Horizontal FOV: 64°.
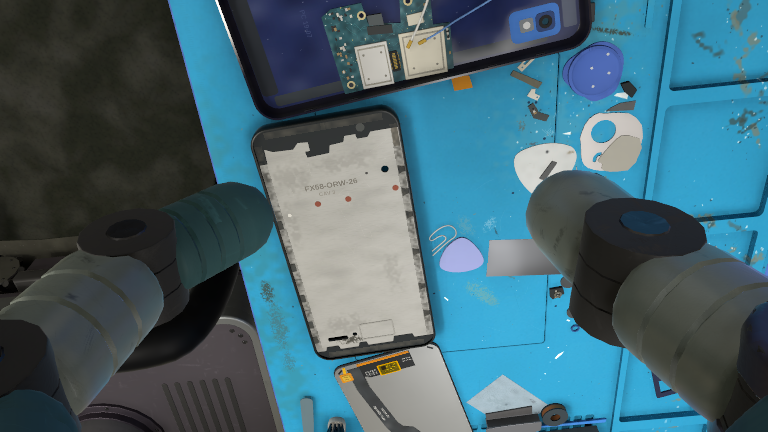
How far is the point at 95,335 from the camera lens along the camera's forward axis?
0.14 meters

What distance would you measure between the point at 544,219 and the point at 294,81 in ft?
0.49

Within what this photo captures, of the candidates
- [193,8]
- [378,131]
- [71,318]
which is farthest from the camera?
[378,131]

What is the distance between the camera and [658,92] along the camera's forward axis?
0.970 feet

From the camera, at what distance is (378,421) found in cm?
40.9

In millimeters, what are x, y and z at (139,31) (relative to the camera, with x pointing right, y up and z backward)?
(-226, 171, -566)

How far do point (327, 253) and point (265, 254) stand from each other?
3.6cm

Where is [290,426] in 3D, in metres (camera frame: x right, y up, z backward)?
(-0.063, -0.142, -0.412)

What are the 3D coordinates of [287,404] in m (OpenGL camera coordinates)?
(-0.063, -0.124, -0.401)

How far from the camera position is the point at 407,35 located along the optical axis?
0.904 feet

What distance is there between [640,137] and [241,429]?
99.9cm

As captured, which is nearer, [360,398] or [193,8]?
[193,8]

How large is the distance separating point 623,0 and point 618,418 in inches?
10.89

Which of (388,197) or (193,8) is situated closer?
(193,8)

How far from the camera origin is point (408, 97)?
0.29 meters

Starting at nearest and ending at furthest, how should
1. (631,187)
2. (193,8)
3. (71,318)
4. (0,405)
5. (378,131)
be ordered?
(0,405) < (71,318) < (193,8) < (378,131) < (631,187)

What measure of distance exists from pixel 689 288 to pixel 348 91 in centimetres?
18.8

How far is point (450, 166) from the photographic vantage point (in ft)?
1.03

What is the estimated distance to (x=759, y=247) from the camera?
343mm

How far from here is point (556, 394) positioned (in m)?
0.40

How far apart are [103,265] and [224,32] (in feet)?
0.51

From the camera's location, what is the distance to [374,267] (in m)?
0.34

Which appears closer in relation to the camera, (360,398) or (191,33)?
(191,33)
